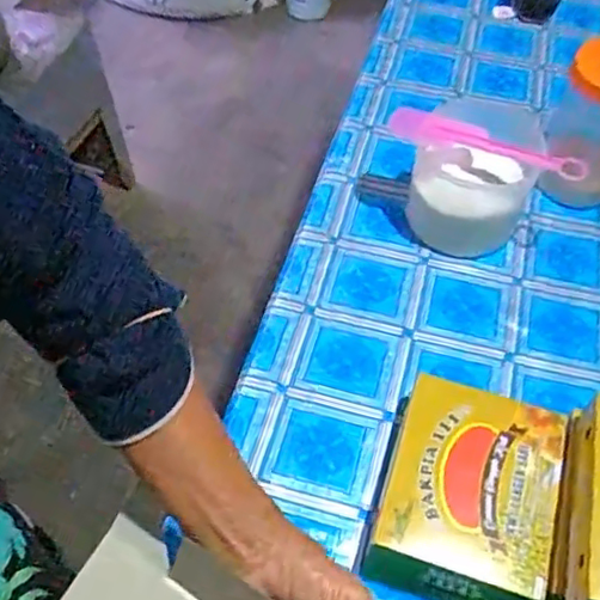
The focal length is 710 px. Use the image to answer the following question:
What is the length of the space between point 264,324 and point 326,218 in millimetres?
166

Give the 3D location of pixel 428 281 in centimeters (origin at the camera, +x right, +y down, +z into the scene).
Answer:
(13.4, -1.9, 73.3)

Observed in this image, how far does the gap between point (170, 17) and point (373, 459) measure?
5.740 ft

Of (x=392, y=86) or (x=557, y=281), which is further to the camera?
(x=392, y=86)

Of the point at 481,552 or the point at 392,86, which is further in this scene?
the point at 392,86

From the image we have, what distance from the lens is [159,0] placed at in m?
1.990

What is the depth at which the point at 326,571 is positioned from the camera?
406mm

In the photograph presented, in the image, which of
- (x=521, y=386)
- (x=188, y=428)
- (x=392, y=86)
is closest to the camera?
(x=188, y=428)

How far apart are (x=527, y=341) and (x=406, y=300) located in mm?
124

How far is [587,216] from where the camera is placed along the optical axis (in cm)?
78.3

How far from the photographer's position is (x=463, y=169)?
720 mm

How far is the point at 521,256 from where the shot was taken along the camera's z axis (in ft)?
2.520

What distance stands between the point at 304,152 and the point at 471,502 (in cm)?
145.3

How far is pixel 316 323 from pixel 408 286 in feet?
0.355

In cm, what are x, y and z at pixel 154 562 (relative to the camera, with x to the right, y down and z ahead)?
(-9.0, 16.3, 43.7)

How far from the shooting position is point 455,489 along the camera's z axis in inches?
21.53

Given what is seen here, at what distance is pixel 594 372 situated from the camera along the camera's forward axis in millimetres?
674

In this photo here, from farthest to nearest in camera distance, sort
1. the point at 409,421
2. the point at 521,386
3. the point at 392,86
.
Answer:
the point at 392,86, the point at 521,386, the point at 409,421

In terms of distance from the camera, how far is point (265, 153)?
1952mm

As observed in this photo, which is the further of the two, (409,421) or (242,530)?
(409,421)

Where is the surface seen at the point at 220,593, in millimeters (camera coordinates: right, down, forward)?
(-48, 178, 427)

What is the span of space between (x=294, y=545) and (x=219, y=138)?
68.12 inches

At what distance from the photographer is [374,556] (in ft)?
1.716
